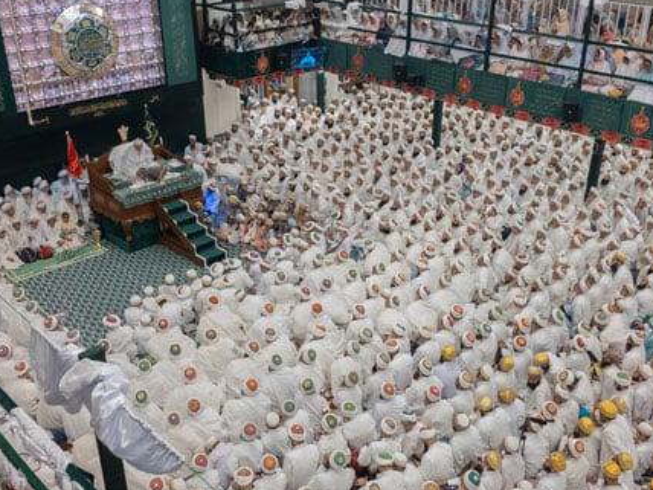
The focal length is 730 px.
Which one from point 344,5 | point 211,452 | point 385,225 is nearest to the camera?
point 211,452

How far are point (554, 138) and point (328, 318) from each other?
8.93 metres

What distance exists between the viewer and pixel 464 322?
32.4ft

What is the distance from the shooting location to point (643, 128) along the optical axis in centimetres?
1265

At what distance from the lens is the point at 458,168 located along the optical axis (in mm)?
16053

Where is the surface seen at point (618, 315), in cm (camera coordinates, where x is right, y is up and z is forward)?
(408, -98, 1016)

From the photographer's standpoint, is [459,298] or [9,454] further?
[459,298]

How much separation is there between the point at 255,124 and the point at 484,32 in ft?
21.2

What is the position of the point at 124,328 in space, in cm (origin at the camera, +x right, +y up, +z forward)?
(-273, -114, 984)

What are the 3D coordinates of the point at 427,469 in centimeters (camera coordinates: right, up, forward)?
(108, -239, 771)

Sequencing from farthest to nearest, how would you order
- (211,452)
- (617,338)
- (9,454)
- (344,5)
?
(344,5)
(617,338)
(211,452)
(9,454)

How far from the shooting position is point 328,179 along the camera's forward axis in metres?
15.3

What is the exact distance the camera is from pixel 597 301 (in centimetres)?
1096

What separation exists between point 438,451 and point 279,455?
1.71m

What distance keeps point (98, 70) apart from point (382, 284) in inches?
328

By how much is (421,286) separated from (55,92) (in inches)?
358

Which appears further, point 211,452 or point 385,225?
point 385,225

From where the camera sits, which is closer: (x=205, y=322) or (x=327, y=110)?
(x=205, y=322)

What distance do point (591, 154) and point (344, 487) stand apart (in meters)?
10.4

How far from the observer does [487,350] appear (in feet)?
31.8

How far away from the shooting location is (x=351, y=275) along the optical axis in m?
11.1

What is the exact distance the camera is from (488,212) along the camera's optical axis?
43.2ft

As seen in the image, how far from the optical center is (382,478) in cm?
720
